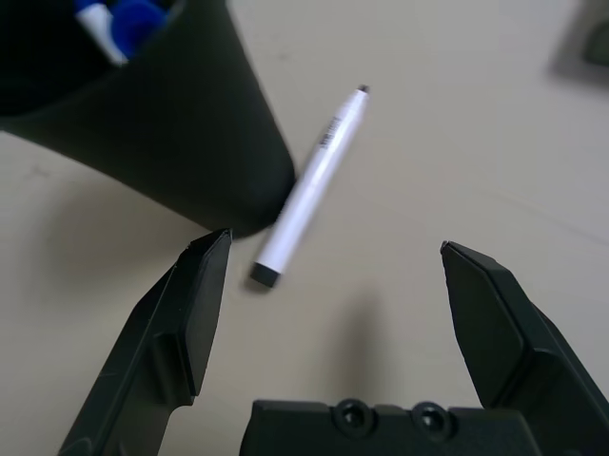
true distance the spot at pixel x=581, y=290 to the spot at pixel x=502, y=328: 8.9 cm
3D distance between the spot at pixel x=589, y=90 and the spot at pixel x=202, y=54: 17.5 cm
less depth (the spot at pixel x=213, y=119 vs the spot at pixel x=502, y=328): The spot at pixel x=502, y=328
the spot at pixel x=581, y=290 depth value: 15.0 cm
